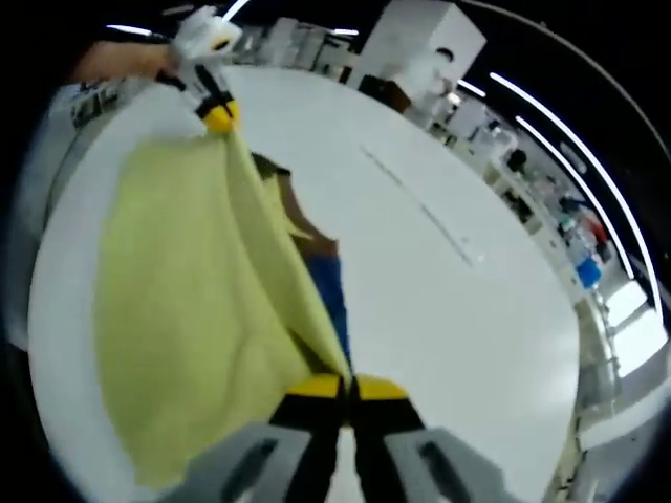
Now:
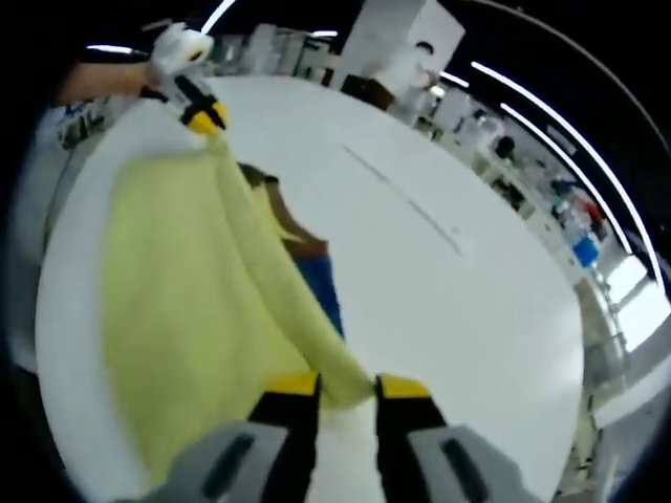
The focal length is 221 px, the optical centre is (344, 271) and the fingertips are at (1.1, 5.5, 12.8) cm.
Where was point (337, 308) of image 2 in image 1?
[343, 311]
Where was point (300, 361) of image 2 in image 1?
[302, 363]
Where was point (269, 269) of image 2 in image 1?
[276, 265]
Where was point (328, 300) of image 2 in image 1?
[335, 301]
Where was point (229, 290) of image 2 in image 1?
[229, 286]
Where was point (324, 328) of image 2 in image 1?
[329, 329]
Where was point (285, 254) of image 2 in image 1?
[294, 250]
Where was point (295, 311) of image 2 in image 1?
[300, 310]
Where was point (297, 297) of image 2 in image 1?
[303, 295]
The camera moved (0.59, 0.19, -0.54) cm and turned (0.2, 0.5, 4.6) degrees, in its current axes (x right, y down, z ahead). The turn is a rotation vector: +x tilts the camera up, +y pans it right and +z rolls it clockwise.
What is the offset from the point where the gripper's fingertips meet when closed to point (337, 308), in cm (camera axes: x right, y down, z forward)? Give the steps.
In image 1: (343, 311)
Lens distortion: small
With the camera's turn undone = (343, 311) rotated by (-0.2, -0.5, -4.6) degrees = (344, 312)
Disparity in x = 344 − 337 = 7 px, too small to triangulate
Depth by eye ≈ 17.2 cm
Right of the camera = (x − centre x) × depth ÷ focal length = (337 − 344) × 17.2 ÷ 221 = -0.5 cm
Down from the camera = (y − centre y) × depth ÷ focal length = (308 − 271) × 17.2 ÷ 221 = 2.9 cm
Offset = (right, down, depth) − fingertips = (-0.5, 2.9, 17.2) − (1.1, 5.5, 12.8) = (-1.6, -2.6, 4.4) cm
Between the fingers? no
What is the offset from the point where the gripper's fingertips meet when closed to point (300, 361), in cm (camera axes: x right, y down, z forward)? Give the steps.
In image 1: (302, 363)
Lens distortion: small
With the camera's turn undone = (302, 363) rotated by (-0.2, -0.5, -4.6) degrees = (308, 367)
Disparity in x = 308 − 300 = 8 px, too small to triangulate
Depth by eye ≈ 13.7 cm
Right of the camera ≈ -2.9 cm
Down from the camera ≈ 6.0 cm
Offset = (right, down, depth) − fingertips = (-2.9, 6.0, 13.7) − (1.1, 5.5, 12.8) = (-4.0, 0.5, 0.9) cm
Between the fingers? maybe
